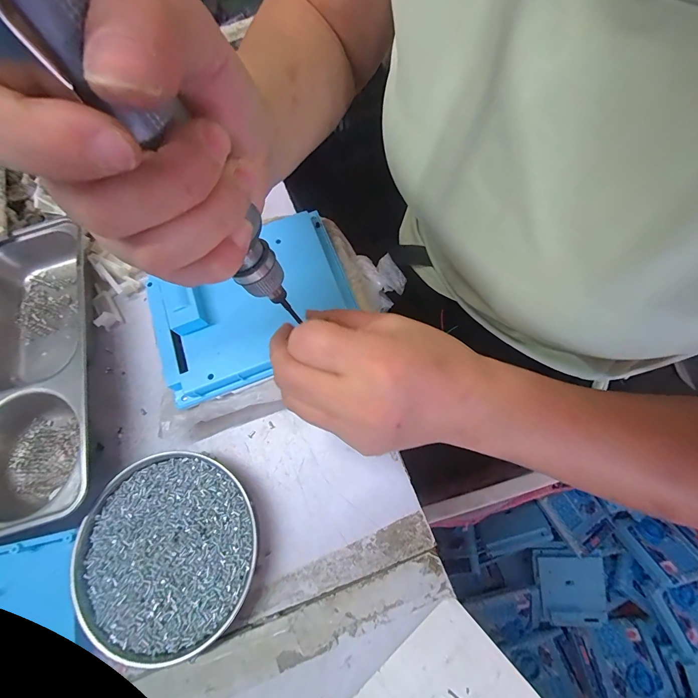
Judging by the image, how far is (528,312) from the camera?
0.237m

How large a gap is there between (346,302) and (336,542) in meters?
0.189

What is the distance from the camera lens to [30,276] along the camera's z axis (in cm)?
37.1

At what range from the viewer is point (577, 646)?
70.8 cm

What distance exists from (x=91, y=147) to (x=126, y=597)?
0.301 metres

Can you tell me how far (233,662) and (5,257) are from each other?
1.391 feet

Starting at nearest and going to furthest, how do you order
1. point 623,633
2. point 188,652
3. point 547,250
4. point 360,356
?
point 360,356, point 547,250, point 188,652, point 623,633

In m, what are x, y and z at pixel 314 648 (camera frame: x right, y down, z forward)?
(-0.025, 0.210, 0.247)

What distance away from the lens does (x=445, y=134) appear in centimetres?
20.8

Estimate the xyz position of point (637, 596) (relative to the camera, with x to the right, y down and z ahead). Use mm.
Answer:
(594, 510, 724)

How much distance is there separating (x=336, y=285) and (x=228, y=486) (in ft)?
0.600

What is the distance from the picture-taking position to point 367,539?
0.272m

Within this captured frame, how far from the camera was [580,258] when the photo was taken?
17.7cm

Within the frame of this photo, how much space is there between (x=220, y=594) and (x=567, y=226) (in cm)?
31.8

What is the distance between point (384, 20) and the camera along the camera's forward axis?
0.268m

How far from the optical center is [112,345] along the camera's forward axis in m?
0.342

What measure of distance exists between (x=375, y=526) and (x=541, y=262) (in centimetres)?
22.1

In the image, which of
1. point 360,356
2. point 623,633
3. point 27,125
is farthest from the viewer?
point 623,633

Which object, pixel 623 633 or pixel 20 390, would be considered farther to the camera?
pixel 623 633

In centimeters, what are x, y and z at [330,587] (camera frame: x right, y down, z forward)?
(-1.4, 17.9, 26.4)

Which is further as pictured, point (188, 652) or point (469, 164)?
point (188, 652)

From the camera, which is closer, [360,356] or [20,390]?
[360,356]

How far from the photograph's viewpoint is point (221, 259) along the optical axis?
0.440 feet
